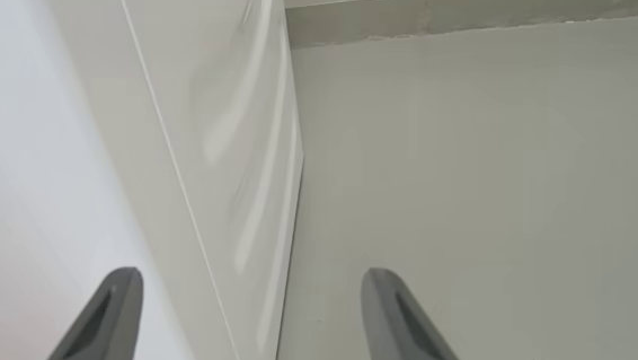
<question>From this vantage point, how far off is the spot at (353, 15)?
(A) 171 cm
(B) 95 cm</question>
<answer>B</answer>
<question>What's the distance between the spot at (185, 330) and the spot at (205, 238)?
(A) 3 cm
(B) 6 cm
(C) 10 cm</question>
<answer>B</answer>
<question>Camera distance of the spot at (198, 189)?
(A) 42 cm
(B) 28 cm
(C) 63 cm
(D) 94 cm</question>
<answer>B</answer>
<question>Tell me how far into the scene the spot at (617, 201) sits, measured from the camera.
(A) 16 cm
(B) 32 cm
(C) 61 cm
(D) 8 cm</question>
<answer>C</answer>
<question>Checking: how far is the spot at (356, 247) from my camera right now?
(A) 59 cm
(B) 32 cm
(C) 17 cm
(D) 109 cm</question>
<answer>A</answer>
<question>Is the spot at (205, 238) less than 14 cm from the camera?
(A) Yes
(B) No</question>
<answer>B</answer>
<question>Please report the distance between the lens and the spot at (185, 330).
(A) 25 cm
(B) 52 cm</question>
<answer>A</answer>
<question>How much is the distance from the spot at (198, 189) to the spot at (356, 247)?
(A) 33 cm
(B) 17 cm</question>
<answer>A</answer>
